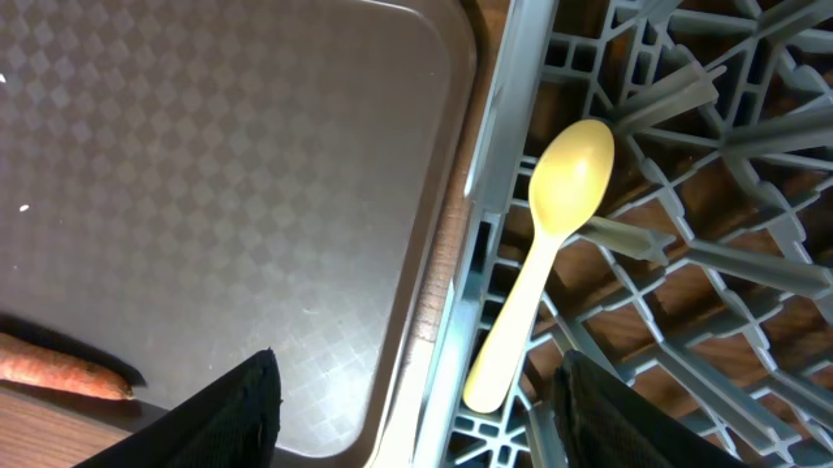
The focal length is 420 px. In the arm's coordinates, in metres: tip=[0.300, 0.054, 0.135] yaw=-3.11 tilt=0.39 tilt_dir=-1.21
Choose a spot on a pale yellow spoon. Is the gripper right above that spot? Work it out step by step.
Pale yellow spoon: at (570, 176)
Spot straight below the gripper: (447, 279)
Gap right in the picture ≈ 0.055 m
Gap up in the picture ≈ 0.054 m
Picture right, in the arm's axes = (cos(yaw), sin(yaw)) = (cos(-3.11), sin(-3.11)) = (-1.000, -0.032)
Picture up, in the arm's axes = (-sin(yaw), cos(yaw)) = (0.032, -1.000)
Move = gap right * picture right + gap up * picture up = 0.055 * (-1.000, -0.032) + 0.054 * (0.032, -1.000) = (-0.053, -0.056) m
New position = tip + move = (0.300, 0.054) + (-0.053, -0.056) = (0.247, -0.002) m
Length of the move = sqrt((-0.053)^2 + (-0.056)^2) = 0.077 m
Lined up (within 0.02 m)? 0.077 >= 0.02, so no
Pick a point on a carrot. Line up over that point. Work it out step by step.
Carrot: at (35, 365)
Spot straight below the gripper: (447, 279)
Gap right in the picture ≈ -0.255 m
Gap up in the picture ≈ -0.059 m
Picture right, in the arm's axes = (cos(yaw), sin(yaw)) = (cos(-3.11), sin(-3.11)) = (-1.000, -0.032)
Picture up, in the arm's axes = (-sin(yaw), cos(yaw)) = (0.032, -1.000)
Move = gap right * picture right + gap up * picture up = -0.255 * (-1.000, -0.032) + (-0.059) * (0.032, -1.000) = (0.253, 0.067) m
New position = tip + move = (0.300, 0.054) + (0.253, 0.067) = (0.553, 0.121) m
Length of the move = sqrt(0.253^2 + 0.067^2) = 0.262 m
Lined up before moving (within 0.02 m)? 0.262 >= 0.02, so no
